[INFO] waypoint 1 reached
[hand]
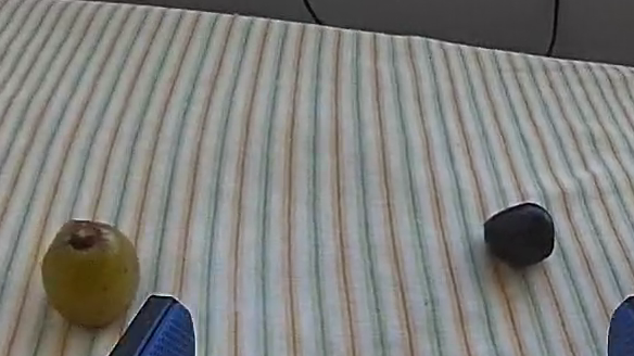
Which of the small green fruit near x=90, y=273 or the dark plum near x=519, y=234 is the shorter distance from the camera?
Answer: small green fruit
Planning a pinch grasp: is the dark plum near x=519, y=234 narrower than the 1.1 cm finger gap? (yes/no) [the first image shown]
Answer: no
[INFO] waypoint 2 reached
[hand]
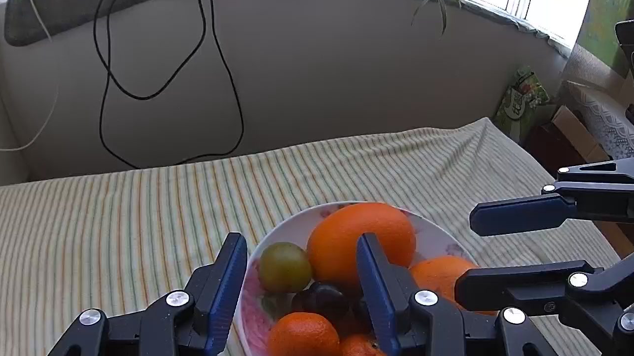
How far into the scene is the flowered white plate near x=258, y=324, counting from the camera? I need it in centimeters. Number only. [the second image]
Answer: 16.1
